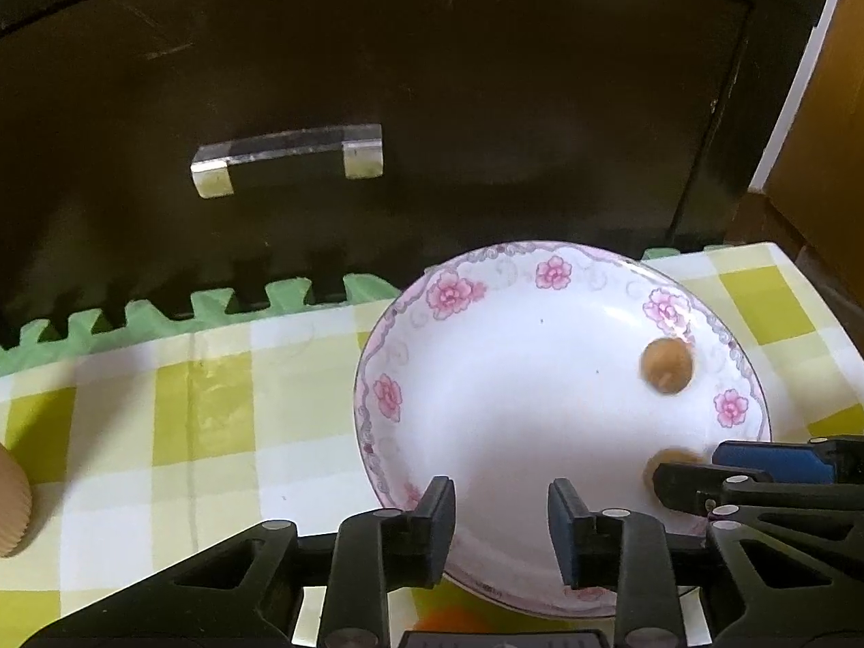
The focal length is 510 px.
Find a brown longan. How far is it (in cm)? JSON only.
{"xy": [667, 359], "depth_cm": 24.3}
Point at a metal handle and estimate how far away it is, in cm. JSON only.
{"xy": [288, 156], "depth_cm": 19.9}
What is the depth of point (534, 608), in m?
0.160
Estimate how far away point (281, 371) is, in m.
0.239
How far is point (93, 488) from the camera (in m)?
0.183
